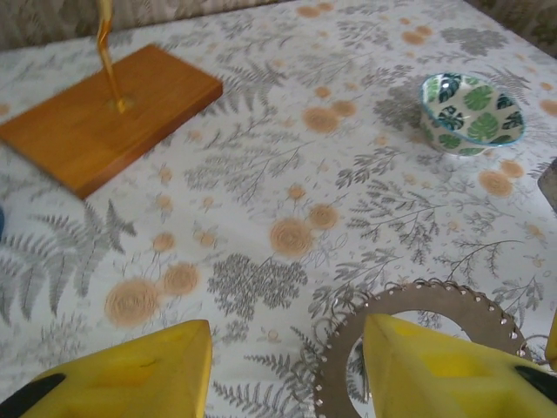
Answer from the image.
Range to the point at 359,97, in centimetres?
45.6 centimetres
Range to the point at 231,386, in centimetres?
24.7 centimetres
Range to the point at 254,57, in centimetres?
47.8 centimetres
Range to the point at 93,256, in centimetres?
28.9 centimetres
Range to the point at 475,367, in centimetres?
6.6 centimetres
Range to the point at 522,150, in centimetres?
43.7 centimetres
